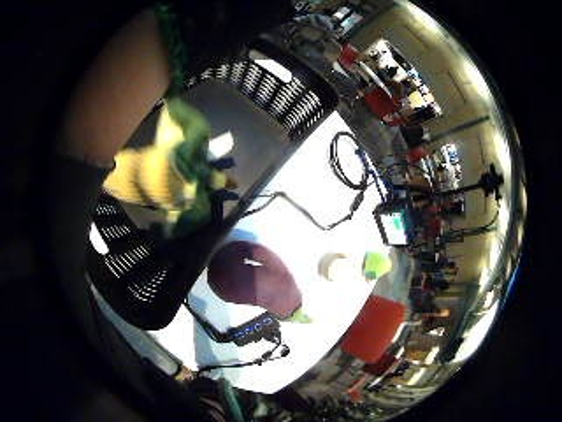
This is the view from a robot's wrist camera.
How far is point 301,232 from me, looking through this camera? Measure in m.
~0.25 m.
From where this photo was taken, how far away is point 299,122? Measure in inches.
~9 in.
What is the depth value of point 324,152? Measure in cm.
~30 cm.
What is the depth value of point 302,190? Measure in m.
~0.27 m.
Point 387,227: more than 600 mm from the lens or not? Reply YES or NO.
NO.
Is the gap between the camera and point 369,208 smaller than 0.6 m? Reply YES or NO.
YES.
